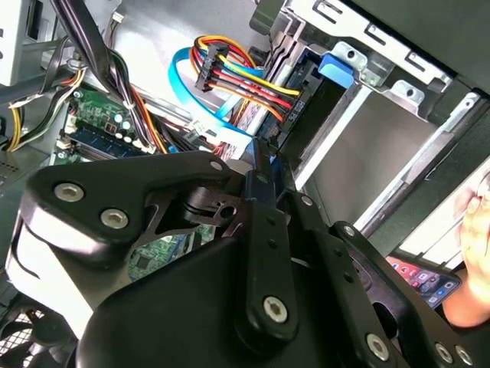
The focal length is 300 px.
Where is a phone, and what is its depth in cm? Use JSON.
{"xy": [434, 284], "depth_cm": 41.7}
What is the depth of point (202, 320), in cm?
6.3
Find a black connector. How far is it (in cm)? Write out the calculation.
Pixel: (217, 50)
Endpoints: (203, 91), (220, 44)
Span in the image = √((220 − 203)² + (91 − 44)²) = 50 px
Actual span ≈ 2.4 cm
Depth = focal length × actual span ÷ span in the image = 300 × 2.4 ÷ 50 = 14.4 cm
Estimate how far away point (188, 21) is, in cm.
27.3
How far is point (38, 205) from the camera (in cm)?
6.3
